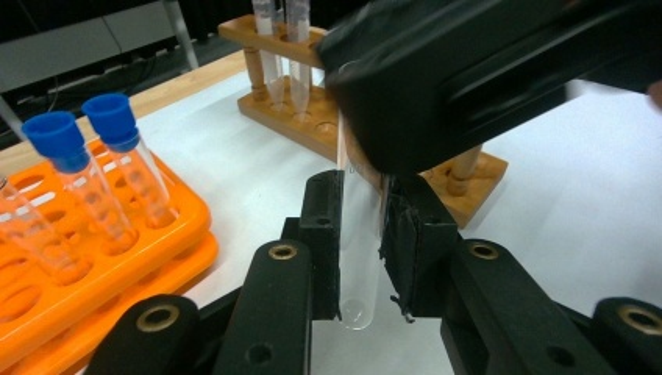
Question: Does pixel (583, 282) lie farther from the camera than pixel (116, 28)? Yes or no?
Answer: No.

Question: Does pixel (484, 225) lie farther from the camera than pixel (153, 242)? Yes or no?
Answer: Yes.

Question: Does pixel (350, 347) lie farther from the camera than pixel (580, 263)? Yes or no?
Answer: No.

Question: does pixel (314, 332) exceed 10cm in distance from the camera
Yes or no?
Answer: Yes.

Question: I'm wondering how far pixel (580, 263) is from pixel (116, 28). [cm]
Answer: Roughly 176.7cm.

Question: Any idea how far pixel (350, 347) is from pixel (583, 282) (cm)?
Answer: Roughly 14.1cm.

